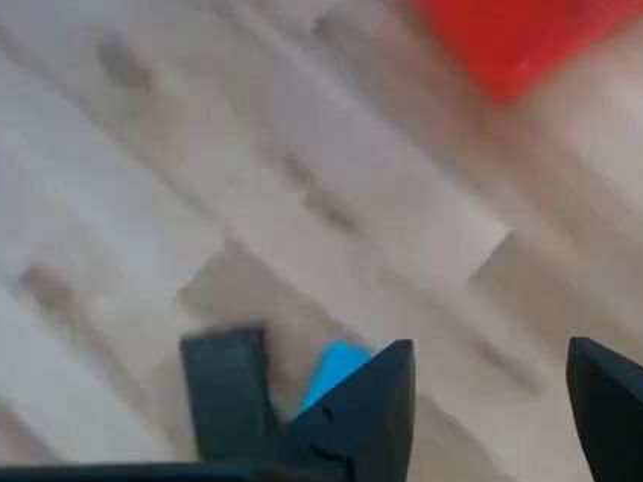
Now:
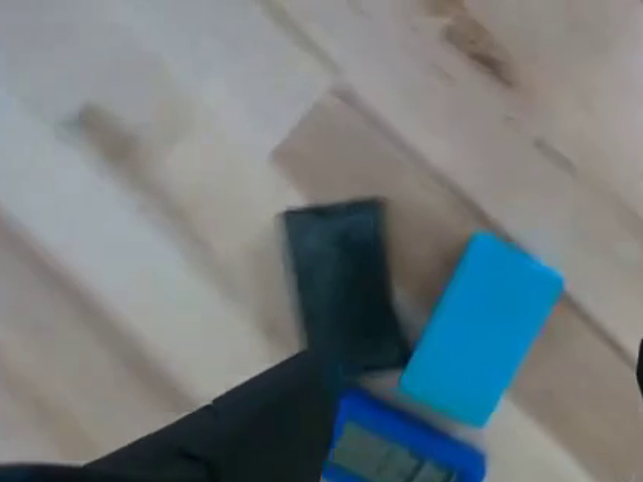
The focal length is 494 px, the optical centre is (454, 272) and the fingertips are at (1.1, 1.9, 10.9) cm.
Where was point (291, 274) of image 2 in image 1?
[187, 387]
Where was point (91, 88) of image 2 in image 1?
[34, 246]
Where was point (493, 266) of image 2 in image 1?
[345, 366]
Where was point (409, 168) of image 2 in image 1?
[285, 297]
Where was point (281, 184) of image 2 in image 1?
[185, 315]
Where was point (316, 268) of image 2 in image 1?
[209, 382]
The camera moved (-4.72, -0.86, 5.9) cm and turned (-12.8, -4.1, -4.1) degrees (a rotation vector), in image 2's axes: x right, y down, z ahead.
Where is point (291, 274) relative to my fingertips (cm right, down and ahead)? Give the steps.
Same point in image 1: (187, 387)
Lens distortion: small
With the camera's turn undone = (187, 387) rotated by (12.8, 4.1, 4.1) degrees = (233, 256)
Shift in x = 233 - 291 = -58 px
Pixels from centre = 233 - 454 = -221 px
Depth = (focal length × move right - pixels from centre × move ahead) / shift = (494 × (-4.72) - (-221) × 5.9) / (-58) = (-2331.68 - (-1303.9)) / (-58) = -1027.78 / (-58) = 17.7 cm
Right of the camera = (x - centre x) × depth / focal length = (291 - 454) × 17.7 / 494 = -5.8 cm
Down from the camera = (y - centre y) × depth / focal length = (274 - 272) × 17.7 / 494 = 0.1 cm
From the fingertips = (right, down, depth) - fingertips = (-5.8, 0.1, 17.7) - (1.1, 1.9, 10.9) = (-6.9, -1.8, 6.8) cm
Between the fingers? no
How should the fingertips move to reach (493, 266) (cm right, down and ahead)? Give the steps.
Same point in image 1: (345, 366)
Lens distortion: small
With the camera's turn undone = (345, 366) rotated by (12.8, 4.1, 4.1) degrees = (381, 248)
Shift in x = 381 - 493 = -112 px
Pixels from centre = 381 - 454 = -73 px
Depth = (focal length × move right - pixels from centre × move ahead) / shift = (494 × (-4.72) - (-73) × 5.9) / (-112) = (-2331.68 - (-430.7)) / (-112) = -1900.98 / (-112) = 17.0 cm
Right of the camera = (x - centre x) × depth / focal length = (493 - 454) × 17.0 / 494 = 1.3 cm
Down from the camera = (y - centre y) × depth / focal length = (266 - 272) × 17.0 / 494 = -0.2 cm
From the fingertips = (right, down, depth) - fingertips = (1.3, -0.2, 17.0) - (1.1, 1.9, 10.9) = (0.2, -2.1, 6.1) cm
Between the fingers? no
